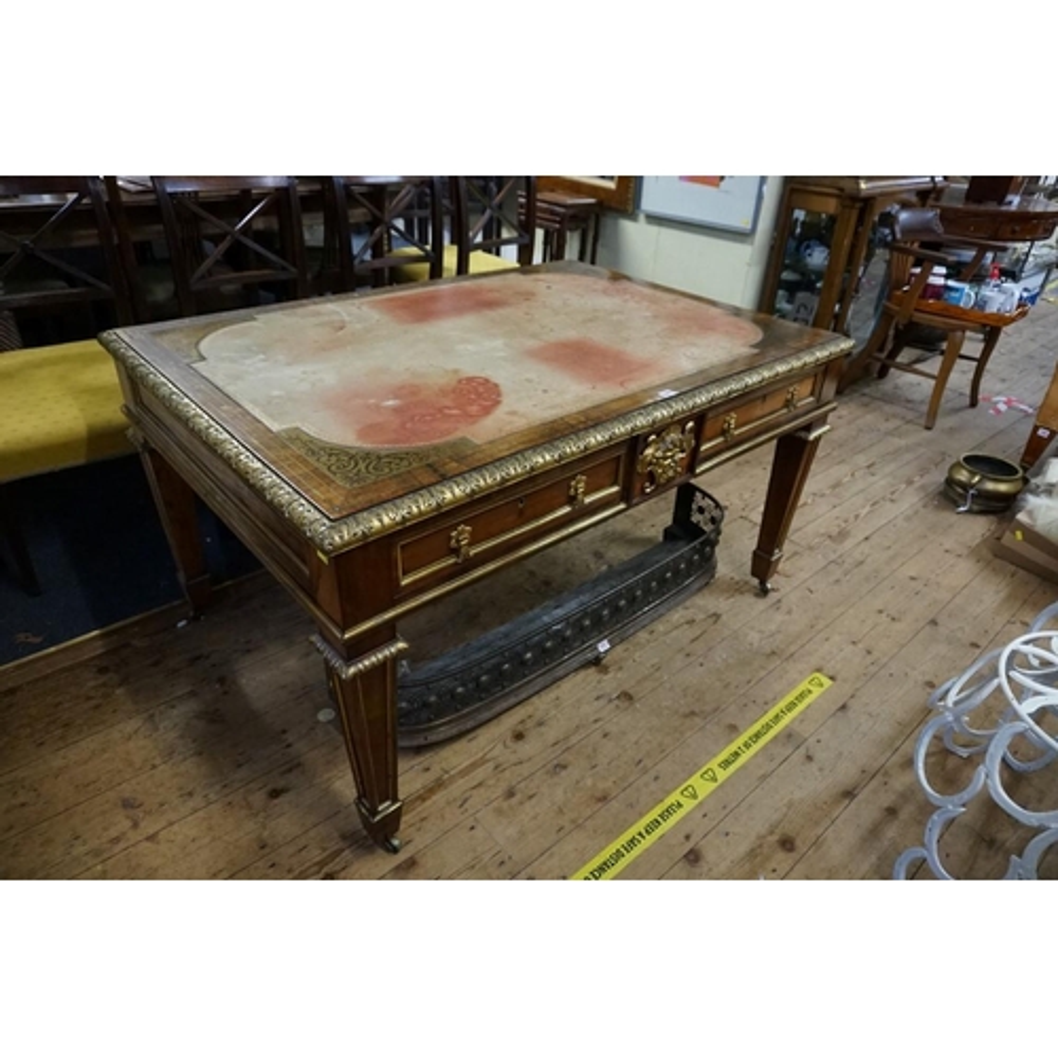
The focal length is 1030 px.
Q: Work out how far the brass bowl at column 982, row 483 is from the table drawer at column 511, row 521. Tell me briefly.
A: About 2.16 m apart.
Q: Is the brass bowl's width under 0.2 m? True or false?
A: false
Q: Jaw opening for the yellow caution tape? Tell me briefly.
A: Best guess: 0.06 m.
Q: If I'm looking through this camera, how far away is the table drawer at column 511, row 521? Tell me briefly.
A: Around 1.87 m.
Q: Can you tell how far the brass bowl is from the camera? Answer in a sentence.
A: It's about 3.40 m away.
